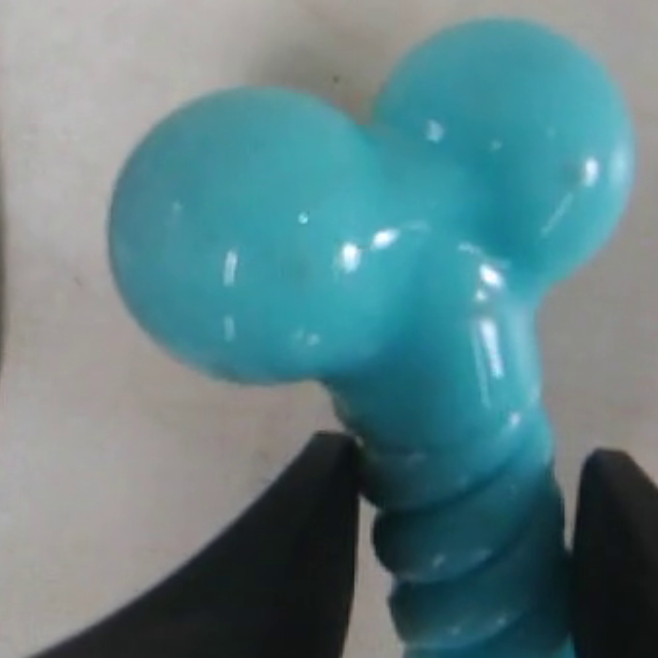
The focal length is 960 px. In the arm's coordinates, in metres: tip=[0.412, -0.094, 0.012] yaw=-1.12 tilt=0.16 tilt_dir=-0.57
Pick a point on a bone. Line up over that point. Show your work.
Bone: at (372, 232)
Going straight down, the gripper lands at: (460, 543)
Offset right in the picture ≈ -0.012 m
Offset up in the picture ≈ 0.041 m
Picture right, in the arm's axes = (cos(yaw), sin(yaw)) = (cos(-1.12), sin(-1.12)) = (0.436, -0.900)
Picture up, in the arm's axes = (-sin(yaw), cos(yaw)) = (0.900, 0.436)
Move = offset right · picture right + offset up · picture up = -0.012 · (0.436, -0.900) + 0.041 · (0.900, 0.436) = (0.032, 0.029) m
Target = tip + move = (0.412, -0.094) + (0.032, 0.029) = (0.444, -0.065) m
Length of the move = √(0.032² + 0.029²) = 0.043 m
Already lined up (within 0.02 m)? 0.043 ≥ 0.02, so no
